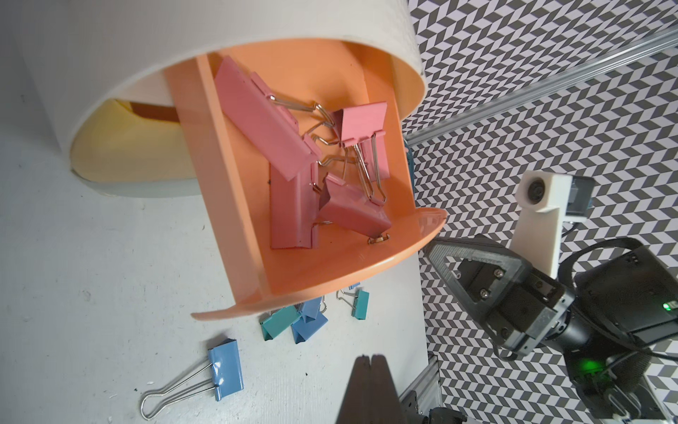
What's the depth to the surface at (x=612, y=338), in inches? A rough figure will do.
I'd say 8 in.
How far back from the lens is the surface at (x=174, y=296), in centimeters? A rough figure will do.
I'd estimate 24 cm.
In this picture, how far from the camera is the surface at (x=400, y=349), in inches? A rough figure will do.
The depth is 24 in.
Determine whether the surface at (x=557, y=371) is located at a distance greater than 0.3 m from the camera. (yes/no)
Yes.
